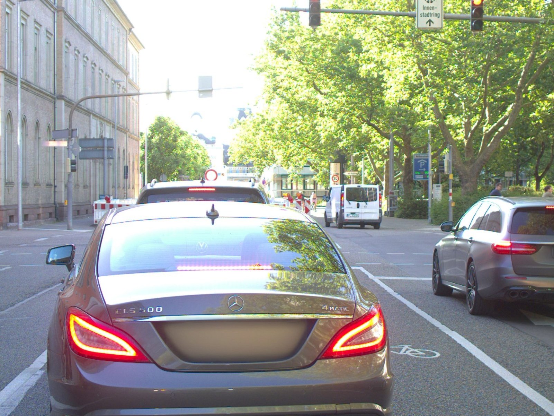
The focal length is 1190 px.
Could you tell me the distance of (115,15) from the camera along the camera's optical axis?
7317cm

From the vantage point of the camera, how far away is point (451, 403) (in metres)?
8.61

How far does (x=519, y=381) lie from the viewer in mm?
9680

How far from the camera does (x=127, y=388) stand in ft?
18.5

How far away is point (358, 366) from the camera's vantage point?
581 centimetres

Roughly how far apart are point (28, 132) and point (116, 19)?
30461 mm

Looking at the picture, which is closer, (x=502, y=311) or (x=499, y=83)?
(x=502, y=311)

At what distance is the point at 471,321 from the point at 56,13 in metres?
42.9

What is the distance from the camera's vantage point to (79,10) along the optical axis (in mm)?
59175

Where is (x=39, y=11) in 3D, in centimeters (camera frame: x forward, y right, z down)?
(4974, -999, -818)

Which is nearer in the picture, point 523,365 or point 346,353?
point 346,353

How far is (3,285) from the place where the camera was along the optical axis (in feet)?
63.3

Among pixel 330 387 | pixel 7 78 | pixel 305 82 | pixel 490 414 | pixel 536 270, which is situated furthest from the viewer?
pixel 305 82

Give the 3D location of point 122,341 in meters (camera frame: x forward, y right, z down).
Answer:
(5.66, -0.74, 0.63)

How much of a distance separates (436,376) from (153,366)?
4.70 m

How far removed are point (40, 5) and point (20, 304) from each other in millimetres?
35836

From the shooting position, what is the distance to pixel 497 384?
956 centimetres

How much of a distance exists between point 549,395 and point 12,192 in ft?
122

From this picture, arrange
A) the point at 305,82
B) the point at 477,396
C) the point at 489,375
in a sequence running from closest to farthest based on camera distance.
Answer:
1. the point at 477,396
2. the point at 489,375
3. the point at 305,82

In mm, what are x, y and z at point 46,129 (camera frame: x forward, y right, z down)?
(52519, -10236, -3446)

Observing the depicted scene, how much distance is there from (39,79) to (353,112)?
3258 centimetres

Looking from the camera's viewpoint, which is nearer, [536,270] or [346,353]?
[346,353]

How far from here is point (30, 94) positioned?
44.5 m
